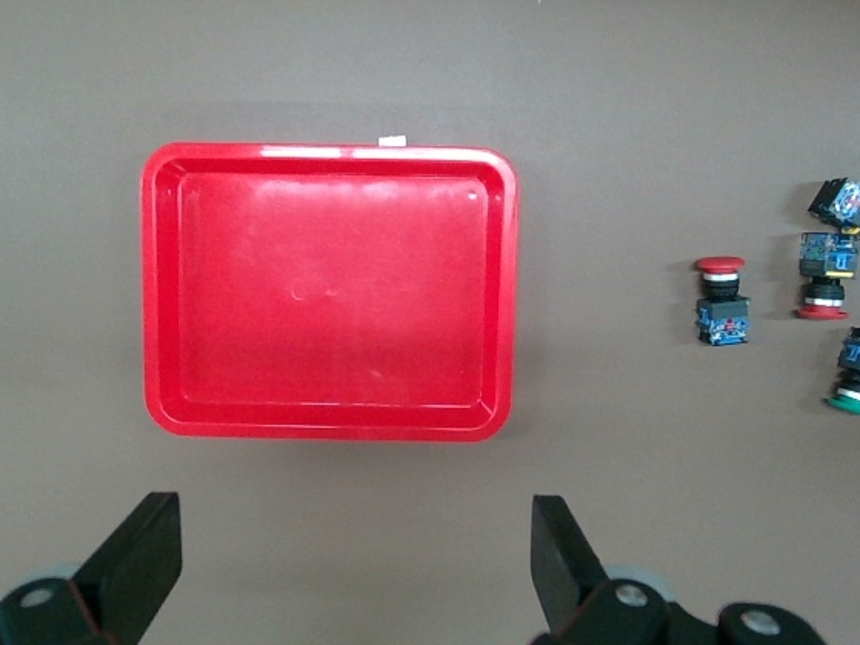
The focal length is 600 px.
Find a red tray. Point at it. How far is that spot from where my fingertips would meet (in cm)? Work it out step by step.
Where the fingertips would meet: at (358, 507), depth ≈ 16.4 cm
Red tray: at (331, 284), depth ≈ 55.5 cm
Ahead = object depth - fingertip depth = 55.5 - 16.4 = 39.1 cm
Right of the fingertips ≈ -4.9 cm
Down from the fingertips ≈ -6.1 cm
Straight-line distance = sqrt(ahead^2 + right^2 + down^2) = sqrt(39.1^2 + (-4.9)^2 + (-6.1)^2) = 39.9 cm
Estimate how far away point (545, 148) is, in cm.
54.4
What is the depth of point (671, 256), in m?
0.553
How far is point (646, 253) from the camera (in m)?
0.553
